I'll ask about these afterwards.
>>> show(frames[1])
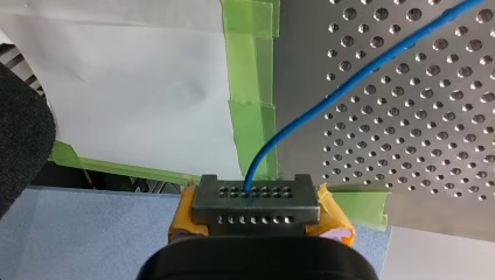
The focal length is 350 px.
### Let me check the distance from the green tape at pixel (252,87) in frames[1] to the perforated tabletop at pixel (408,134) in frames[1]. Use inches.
~5.5 inches

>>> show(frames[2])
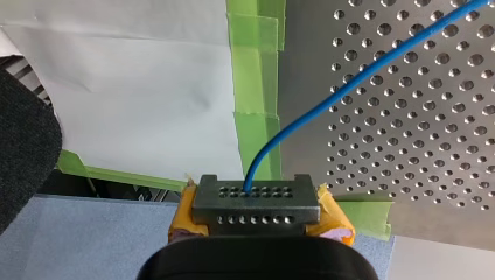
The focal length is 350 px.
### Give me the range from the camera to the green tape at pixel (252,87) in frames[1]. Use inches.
~12.2 inches

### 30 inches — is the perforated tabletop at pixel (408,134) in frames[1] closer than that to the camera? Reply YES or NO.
YES

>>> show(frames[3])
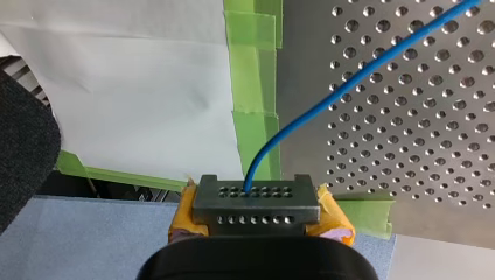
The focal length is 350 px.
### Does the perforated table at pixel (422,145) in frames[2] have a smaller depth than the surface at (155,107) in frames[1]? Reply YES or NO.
YES

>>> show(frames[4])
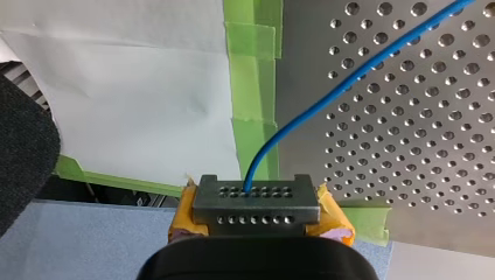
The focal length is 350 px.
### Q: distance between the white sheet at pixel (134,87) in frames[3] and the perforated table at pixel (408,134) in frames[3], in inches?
~10.3 inches

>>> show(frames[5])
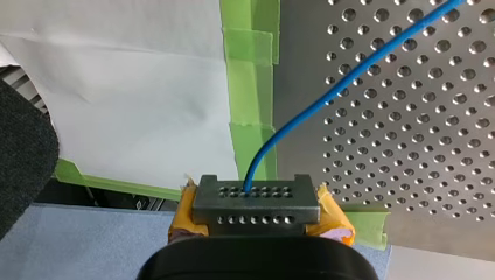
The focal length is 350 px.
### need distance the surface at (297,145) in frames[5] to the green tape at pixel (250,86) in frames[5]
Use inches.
~2.9 inches

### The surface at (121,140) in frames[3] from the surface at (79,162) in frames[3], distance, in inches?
~4.0 inches

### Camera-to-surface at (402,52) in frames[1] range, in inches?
~9.9 inches

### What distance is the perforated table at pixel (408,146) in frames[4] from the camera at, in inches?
~11.8 inches

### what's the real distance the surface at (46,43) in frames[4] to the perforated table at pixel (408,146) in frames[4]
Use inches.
~14.5 inches

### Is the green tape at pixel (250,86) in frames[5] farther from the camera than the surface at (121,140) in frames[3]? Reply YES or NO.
NO

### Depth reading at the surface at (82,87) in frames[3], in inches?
~15.3 inches

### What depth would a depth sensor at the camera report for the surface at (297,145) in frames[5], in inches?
~13.0 inches

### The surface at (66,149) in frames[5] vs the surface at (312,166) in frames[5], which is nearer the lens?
the surface at (312,166) in frames[5]

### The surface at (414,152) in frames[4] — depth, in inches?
~12.0 inches

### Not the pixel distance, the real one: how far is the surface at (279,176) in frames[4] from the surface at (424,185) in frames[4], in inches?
~5.4 inches

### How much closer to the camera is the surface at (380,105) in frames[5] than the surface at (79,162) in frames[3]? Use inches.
8.0 inches

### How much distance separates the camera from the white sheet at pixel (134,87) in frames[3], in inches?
~14.0 inches

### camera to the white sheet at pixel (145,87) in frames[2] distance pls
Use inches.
~13.9 inches

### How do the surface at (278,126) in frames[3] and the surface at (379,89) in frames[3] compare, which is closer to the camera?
the surface at (379,89) in frames[3]

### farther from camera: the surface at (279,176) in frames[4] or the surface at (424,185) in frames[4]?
the surface at (279,176) in frames[4]

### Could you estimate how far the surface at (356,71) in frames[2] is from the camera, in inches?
~10.6 inches

